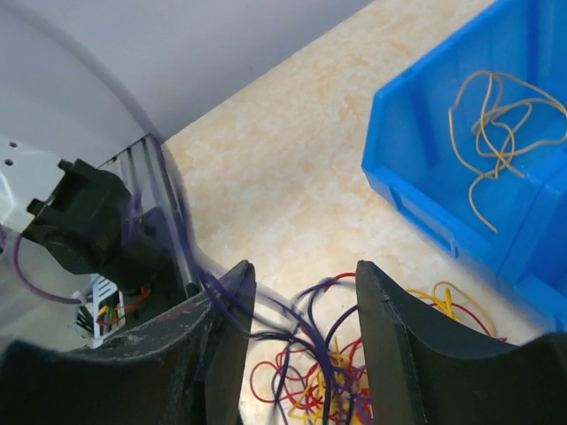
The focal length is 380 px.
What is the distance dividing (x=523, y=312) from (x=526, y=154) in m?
0.15

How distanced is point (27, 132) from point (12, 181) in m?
0.35

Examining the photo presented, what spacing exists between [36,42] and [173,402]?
0.65 meters

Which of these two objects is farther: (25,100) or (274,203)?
(25,100)

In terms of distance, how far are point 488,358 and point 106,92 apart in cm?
69.2

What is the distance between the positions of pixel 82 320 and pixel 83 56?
1.253 feet

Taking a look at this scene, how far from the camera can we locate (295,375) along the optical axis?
12.33 inches

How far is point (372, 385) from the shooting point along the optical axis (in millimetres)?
115

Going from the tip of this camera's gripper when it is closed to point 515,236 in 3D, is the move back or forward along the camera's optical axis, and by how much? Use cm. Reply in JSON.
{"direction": "forward", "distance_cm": 6.7}

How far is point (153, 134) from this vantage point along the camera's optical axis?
2.248 ft

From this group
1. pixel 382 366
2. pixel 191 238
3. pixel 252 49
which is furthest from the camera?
pixel 252 49

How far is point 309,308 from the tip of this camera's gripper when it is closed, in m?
0.21

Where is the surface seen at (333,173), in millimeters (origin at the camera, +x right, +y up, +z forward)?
(58, 45, 433)

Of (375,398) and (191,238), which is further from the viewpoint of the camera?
(191,238)

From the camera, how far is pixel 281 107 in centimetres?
56.1

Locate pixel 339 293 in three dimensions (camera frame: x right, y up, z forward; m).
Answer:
(0.051, -0.073, 0.340)

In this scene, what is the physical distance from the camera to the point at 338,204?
0.40 metres

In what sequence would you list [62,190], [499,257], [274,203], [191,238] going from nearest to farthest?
[499,257], [62,190], [274,203], [191,238]

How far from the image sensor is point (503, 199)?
315mm

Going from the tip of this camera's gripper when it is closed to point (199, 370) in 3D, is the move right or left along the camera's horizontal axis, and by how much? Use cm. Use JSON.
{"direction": "left", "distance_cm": 2.6}

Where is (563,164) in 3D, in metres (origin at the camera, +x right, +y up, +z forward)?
(0.153, 0.027, 0.195)

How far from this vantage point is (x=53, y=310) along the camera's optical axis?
0.50m

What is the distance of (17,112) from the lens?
60.4 cm

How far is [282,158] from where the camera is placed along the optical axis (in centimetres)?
49.2

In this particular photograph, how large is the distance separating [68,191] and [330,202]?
25.1cm

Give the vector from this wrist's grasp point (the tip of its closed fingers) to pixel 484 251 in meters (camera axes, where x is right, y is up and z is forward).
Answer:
(0.124, -0.005, 0.095)

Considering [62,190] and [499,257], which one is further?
[62,190]
